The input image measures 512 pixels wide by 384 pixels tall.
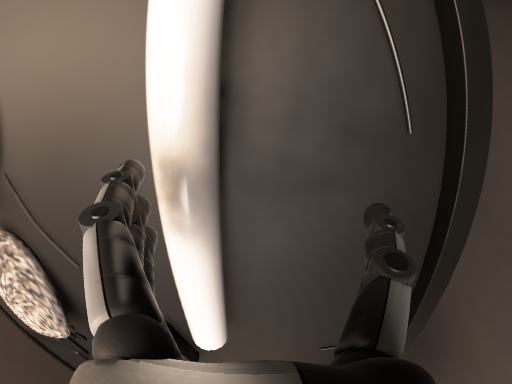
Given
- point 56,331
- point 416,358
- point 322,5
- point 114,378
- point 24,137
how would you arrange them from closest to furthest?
point 114,378
point 322,5
point 24,137
point 56,331
point 416,358

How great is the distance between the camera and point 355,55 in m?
0.153

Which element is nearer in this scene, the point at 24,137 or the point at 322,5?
the point at 322,5

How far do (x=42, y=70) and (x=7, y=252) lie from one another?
304 millimetres

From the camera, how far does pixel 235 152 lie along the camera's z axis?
192 millimetres

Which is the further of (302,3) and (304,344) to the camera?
(304,344)

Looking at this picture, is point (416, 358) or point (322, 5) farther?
point (416, 358)

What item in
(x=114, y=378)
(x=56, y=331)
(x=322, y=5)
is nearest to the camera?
(x=114, y=378)

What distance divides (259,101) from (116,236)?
0.147 m

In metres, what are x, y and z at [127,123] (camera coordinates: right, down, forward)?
(-0.113, -0.060, 0.177)

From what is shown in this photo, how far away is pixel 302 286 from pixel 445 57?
0.305 metres

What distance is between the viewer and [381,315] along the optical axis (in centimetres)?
6.0

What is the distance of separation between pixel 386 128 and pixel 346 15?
0.104m

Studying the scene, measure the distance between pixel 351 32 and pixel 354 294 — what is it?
0.315m

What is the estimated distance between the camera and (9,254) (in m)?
0.217

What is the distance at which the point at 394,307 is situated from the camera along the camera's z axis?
62 millimetres

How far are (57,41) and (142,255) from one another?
226 millimetres

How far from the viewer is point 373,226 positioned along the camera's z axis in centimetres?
11.3

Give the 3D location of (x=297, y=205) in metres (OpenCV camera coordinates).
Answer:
(0.039, 0.013, 0.217)

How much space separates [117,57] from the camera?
14.9 cm

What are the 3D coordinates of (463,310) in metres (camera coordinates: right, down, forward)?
(0.918, 0.524, 0.637)

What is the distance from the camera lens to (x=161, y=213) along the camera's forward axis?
0.548 feet

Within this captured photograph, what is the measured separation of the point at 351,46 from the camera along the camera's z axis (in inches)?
5.90
